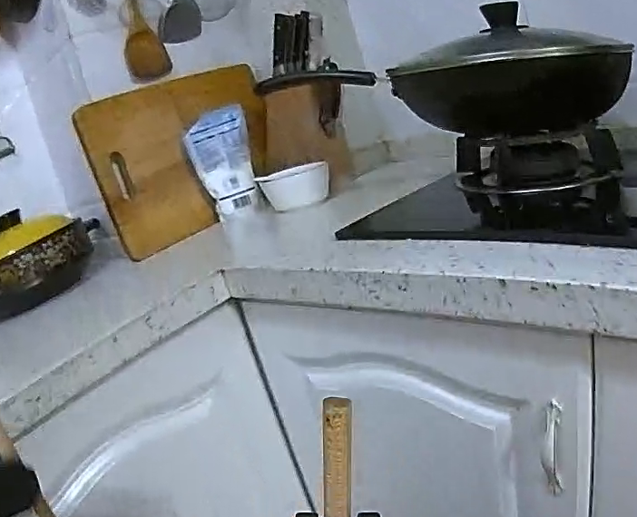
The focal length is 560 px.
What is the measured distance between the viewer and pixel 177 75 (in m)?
0.990

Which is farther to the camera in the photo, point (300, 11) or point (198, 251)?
point (300, 11)

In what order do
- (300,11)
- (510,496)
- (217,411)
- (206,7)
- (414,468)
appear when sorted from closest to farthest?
(510,496), (414,468), (217,411), (300,11), (206,7)

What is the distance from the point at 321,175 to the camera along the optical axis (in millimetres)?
885

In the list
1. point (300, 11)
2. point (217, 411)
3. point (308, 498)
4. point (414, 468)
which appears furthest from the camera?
point (300, 11)

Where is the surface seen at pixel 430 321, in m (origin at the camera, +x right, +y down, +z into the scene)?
(0.105, 0.057, 0.514)

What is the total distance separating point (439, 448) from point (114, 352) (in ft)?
1.219

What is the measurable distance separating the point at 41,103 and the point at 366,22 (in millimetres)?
661

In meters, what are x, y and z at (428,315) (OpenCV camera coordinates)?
(0.103, 0.051, 0.514)

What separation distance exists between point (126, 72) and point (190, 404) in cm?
60.4

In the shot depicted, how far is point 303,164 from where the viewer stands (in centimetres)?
99.5

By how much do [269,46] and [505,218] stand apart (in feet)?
2.370

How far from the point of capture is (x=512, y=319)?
43.1 centimetres

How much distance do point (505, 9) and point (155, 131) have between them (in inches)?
23.15

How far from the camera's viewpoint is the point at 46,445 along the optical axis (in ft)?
1.715

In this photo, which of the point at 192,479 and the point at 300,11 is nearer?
the point at 192,479

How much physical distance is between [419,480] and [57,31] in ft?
3.049

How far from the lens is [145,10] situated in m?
0.932

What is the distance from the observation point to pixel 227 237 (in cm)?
85.0

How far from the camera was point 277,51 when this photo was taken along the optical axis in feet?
3.107

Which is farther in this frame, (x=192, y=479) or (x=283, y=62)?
(x=283, y=62)

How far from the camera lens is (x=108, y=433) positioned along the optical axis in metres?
0.584

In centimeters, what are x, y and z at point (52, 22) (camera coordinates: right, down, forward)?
(-46.2, -44.9, 86.0)
